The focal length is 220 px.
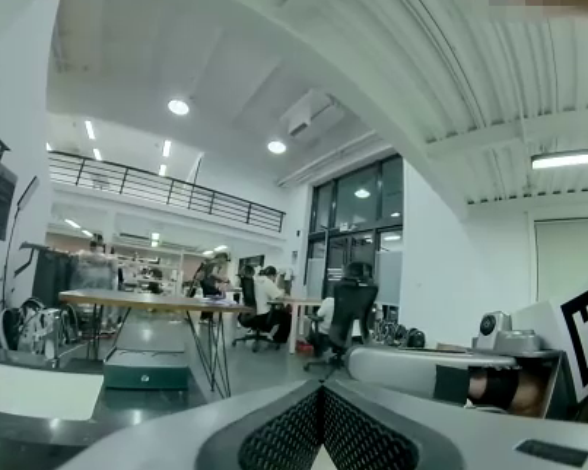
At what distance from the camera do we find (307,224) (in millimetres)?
6944

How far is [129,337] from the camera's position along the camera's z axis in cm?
243.9

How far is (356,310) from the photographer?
192.6cm

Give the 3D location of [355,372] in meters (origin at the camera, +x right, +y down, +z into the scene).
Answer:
(0.039, 0.089, 0.120)

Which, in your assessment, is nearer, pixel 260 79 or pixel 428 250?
pixel 428 250

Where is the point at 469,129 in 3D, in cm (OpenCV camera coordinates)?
(167.6, -112.6, 174.3)

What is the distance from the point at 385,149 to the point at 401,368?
5.602 meters

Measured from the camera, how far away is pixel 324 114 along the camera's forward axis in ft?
16.480

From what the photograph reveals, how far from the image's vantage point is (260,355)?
2507mm

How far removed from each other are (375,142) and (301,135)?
6.591ft

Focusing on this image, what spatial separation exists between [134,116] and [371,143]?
6.379 meters

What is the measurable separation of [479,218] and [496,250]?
2.046ft

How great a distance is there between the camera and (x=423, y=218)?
151.88 inches

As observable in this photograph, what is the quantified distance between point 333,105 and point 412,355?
558.6cm

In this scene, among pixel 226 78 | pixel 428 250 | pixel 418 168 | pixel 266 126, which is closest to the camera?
pixel 418 168

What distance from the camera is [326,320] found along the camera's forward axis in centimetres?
206.3

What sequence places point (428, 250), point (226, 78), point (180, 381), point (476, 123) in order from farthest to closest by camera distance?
point (226, 78)
point (428, 250)
point (476, 123)
point (180, 381)

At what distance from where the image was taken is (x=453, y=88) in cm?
141.1

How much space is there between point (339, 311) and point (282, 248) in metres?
5.524

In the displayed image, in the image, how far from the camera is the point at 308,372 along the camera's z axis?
2022 millimetres

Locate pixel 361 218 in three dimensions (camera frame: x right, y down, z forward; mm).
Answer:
(1761, -473, 5692)

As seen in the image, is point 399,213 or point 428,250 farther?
point 399,213
